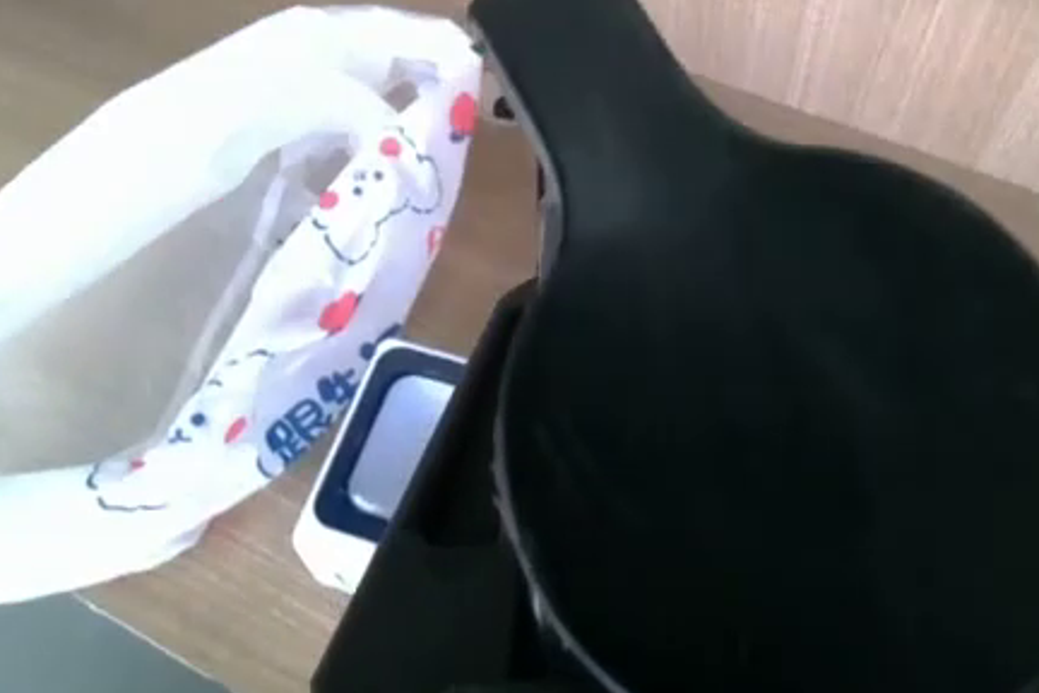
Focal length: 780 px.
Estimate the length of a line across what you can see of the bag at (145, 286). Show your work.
Real span ~ 18.6 cm
Opposite edges: (38, 160), (293, 458)
Apparent span = sqrt((293 - 38)**2 + (458 - 160)**2) = 392 px
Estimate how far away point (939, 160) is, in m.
0.51
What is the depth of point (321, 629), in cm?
36.7
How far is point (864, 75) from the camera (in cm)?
49.6
